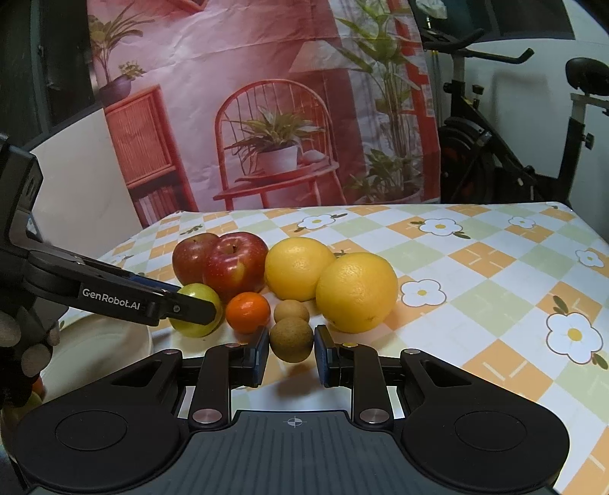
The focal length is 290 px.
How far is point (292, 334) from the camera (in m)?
0.138
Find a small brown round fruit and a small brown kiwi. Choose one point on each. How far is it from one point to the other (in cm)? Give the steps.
Small brown round fruit: at (286, 308), depth ≈ 20.6 cm
Small brown kiwi: at (290, 337), depth ≈ 13.7 cm
Offset in the image plane ≈ 0.5 cm
Depth offset = 20.6 - 13.7 = 6.9 cm
Straight-line distance = √(offset in the image plane² + depth offset²) = √(0.5² + 6.9²) = 6.9 cm
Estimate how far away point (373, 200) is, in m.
1.068
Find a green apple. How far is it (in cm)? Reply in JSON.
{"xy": [197, 330], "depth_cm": 21.8}
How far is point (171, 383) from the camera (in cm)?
7.7
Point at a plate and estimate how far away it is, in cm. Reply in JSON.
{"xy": [96, 346], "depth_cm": 22.9}
